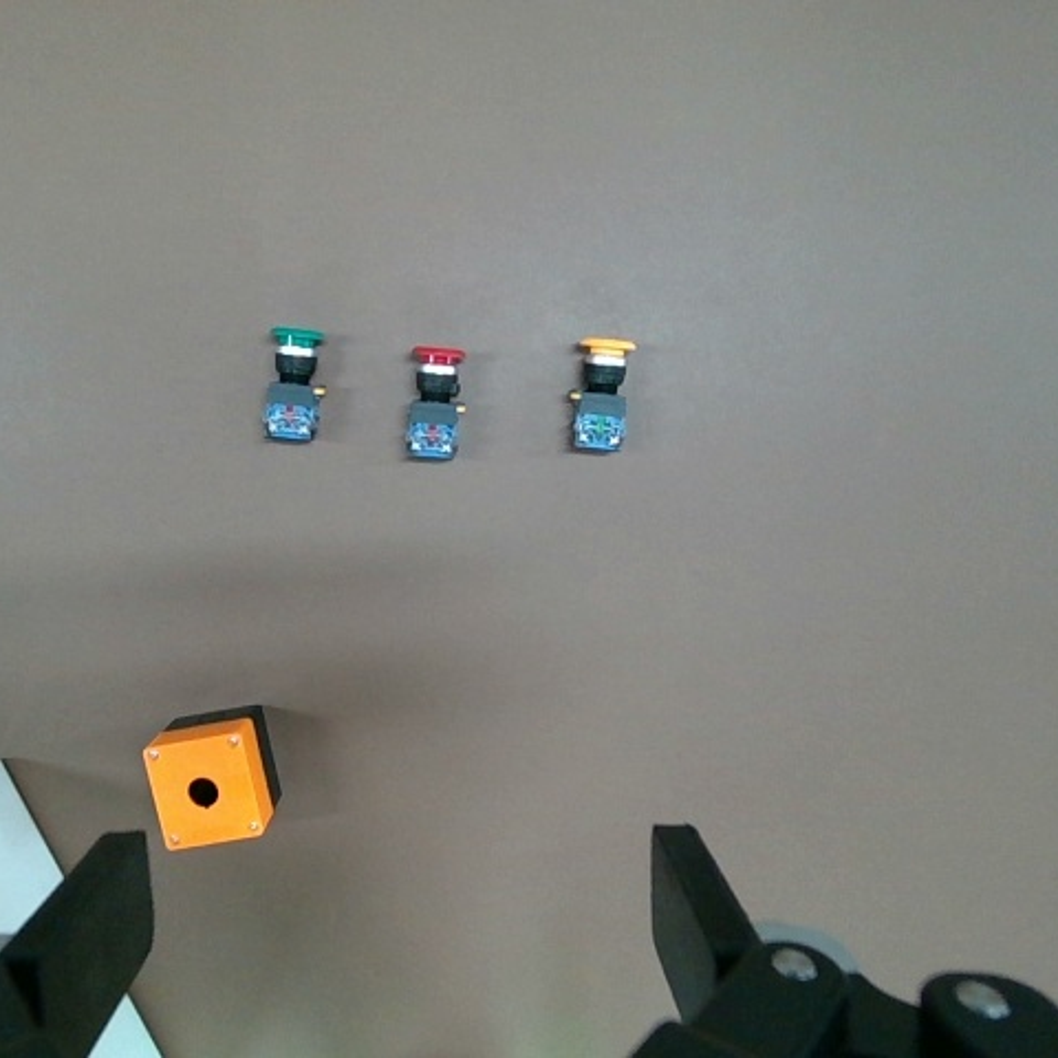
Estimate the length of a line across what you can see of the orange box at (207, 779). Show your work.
Real size ≈ 8.5 cm
Edges: (153, 791), (273, 766)
Size in the image = √((273 - 153)² + (791 - 766)²) = 123 px
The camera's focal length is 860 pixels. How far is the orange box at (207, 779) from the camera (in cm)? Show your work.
Depth = focal length · real size / size in the image = 860 · 8.5 / 123 = 59.4 cm
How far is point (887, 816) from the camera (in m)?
0.659
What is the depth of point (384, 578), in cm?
63.9
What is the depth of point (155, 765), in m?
0.596
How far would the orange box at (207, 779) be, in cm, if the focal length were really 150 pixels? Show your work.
Depth = focal length · real size / size in the image = 150 · 8.5 / 123 = 10.4 cm
